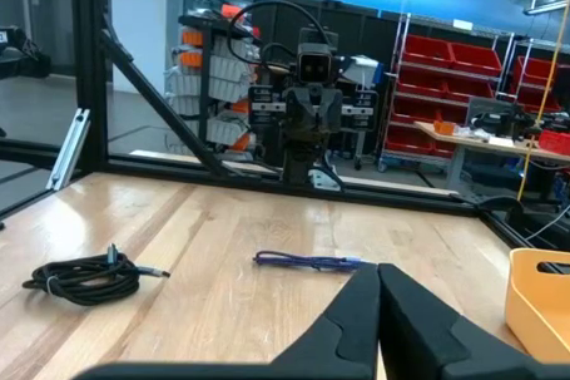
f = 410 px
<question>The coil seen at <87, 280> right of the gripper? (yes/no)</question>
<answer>no</answer>
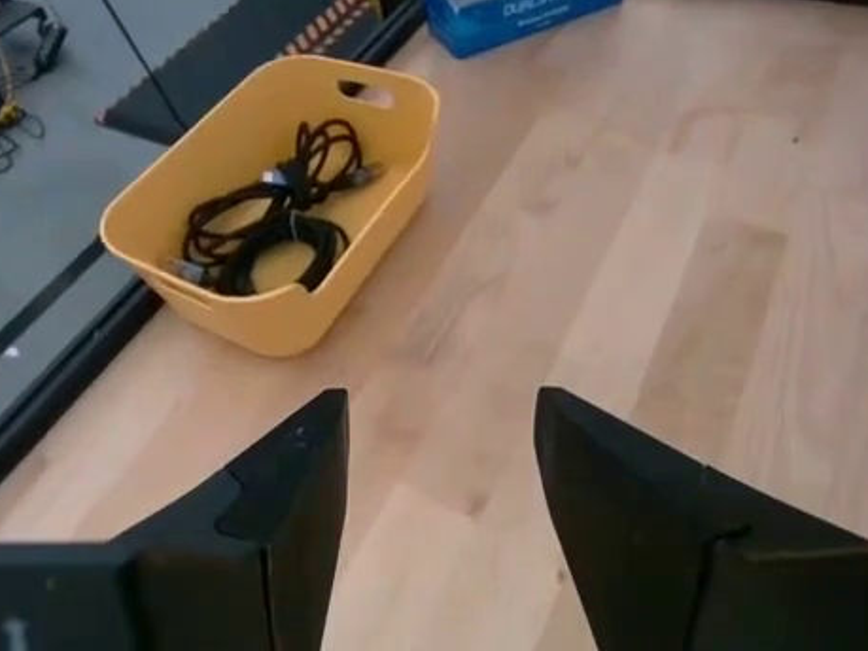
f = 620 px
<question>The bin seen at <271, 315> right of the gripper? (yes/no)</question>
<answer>no</answer>
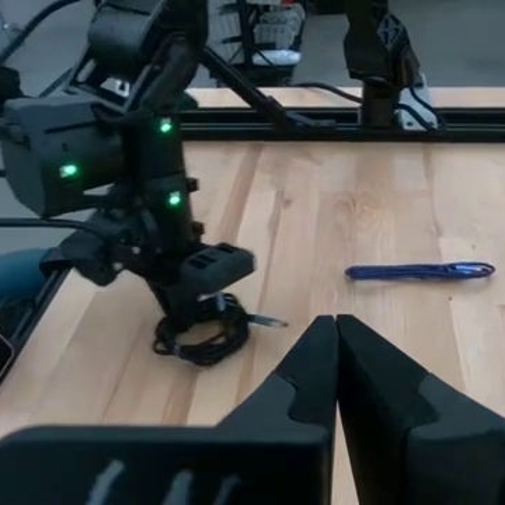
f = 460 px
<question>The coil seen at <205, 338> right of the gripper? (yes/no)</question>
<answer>no</answer>
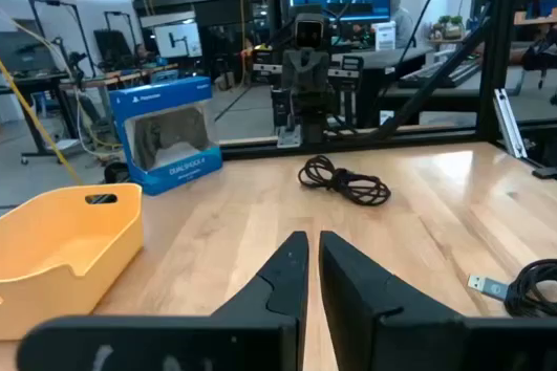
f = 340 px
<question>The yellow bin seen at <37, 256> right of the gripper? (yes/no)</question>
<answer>no</answer>
